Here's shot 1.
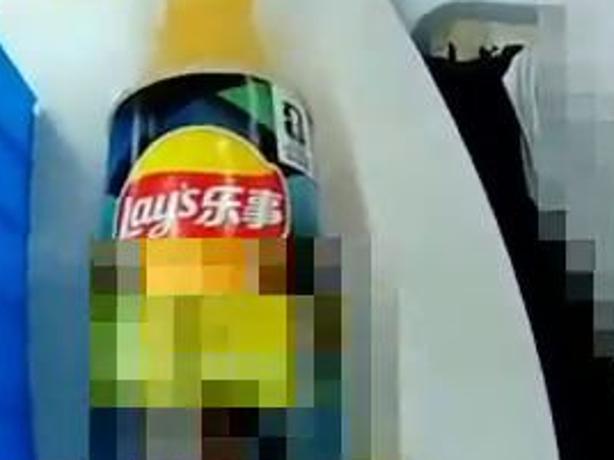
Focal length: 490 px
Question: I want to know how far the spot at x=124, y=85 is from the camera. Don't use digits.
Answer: Eight inches.

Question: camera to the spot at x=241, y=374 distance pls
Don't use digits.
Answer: Three inches.

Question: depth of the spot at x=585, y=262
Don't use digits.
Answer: Nine inches.

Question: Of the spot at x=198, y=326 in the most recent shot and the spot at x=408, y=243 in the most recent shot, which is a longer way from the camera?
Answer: The spot at x=408, y=243 in the most recent shot.

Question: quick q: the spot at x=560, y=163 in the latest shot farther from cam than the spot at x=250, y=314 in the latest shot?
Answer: Yes.

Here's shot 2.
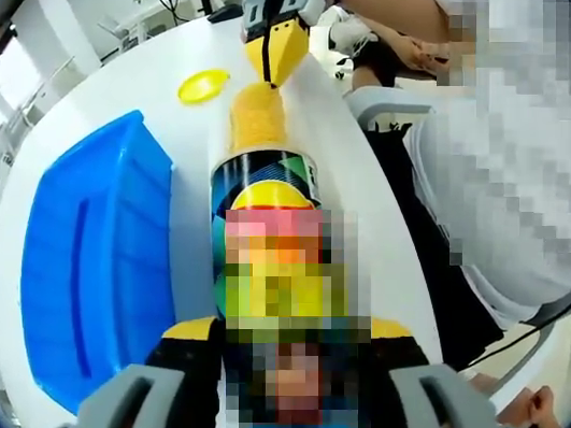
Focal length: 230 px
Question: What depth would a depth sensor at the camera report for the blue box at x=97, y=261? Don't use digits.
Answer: Seven inches.

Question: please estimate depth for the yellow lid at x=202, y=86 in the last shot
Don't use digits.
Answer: Ten inches.

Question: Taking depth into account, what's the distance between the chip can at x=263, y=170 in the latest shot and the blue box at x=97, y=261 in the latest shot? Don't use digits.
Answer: Eight inches.

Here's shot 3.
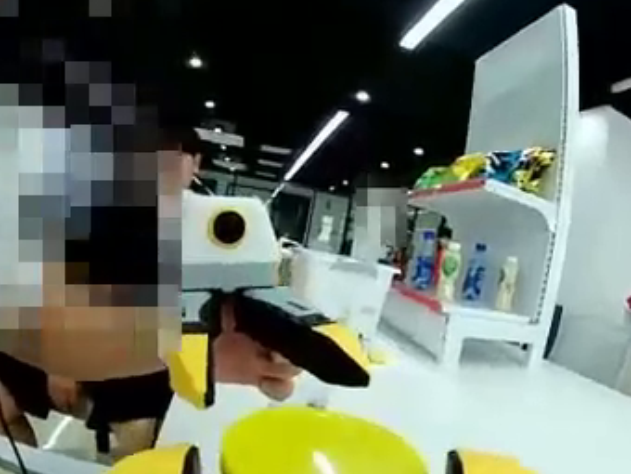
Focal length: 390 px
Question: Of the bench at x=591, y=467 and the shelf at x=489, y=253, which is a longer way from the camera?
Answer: The shelf.

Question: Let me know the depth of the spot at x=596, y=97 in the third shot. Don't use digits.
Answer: One hundred eight inches.

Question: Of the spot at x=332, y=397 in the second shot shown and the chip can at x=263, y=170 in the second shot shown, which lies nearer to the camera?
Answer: The spot at x=332, y=397 in the second shot shown.

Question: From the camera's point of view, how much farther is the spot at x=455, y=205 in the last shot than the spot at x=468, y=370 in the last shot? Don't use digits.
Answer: Sixteen inches.

